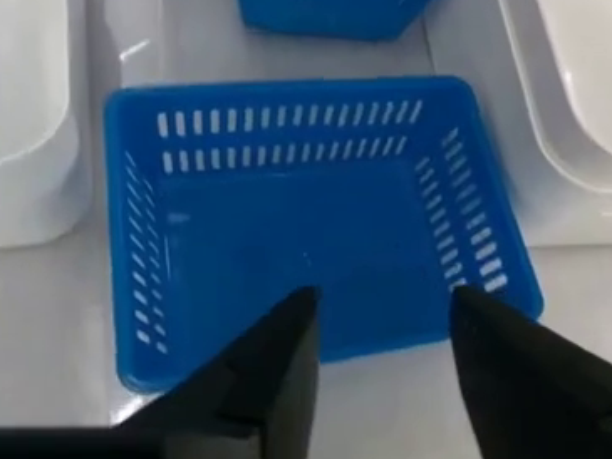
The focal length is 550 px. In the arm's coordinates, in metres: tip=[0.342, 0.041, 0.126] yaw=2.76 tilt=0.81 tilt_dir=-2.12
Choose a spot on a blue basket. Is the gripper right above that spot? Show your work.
Blue basket: at (292, 185)
Where the gripper would land: (317, 398)
Offset right in the picture ≈ -0.014 m
Offset up in the picture ≈ 0.098 m
Picture right, in the arm's axes = (cos(yaw), sin(yaw)) = (cos(2.76), sin(2.76)) = (-0.928, 0.372)
Picture up, in the arm's axes = (-sin(yaw), cos(yaw)) = (-0.372, -0.928)
Move = offset right · picture right + offset up · picture up = -0.014 · (-0.928, 0.372) + 0.098 · (-0.372, -0.928) = (-0.023, -0.096) m
Goal = tip + move = (0.342, 0.041) + (-0.023, -0.096) = (0.319, -0.055) m
Length of the move = √((-0.023)² + (-0.096)²) = 0.099 m
Lined up (within 0.02 m)? 0.099 ≥ 0.02, so no
